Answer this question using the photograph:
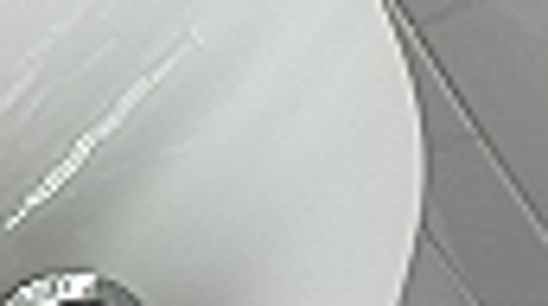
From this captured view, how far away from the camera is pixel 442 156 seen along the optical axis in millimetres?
415

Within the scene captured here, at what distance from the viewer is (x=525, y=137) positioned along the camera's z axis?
0.38m

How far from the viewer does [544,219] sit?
40.8 cm

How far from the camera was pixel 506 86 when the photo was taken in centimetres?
36.3

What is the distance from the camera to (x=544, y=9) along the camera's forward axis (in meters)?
0.33

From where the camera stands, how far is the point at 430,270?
0.50 metres

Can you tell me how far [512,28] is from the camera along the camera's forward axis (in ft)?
1.12

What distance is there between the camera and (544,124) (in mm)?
366

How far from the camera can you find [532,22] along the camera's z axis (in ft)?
1.10
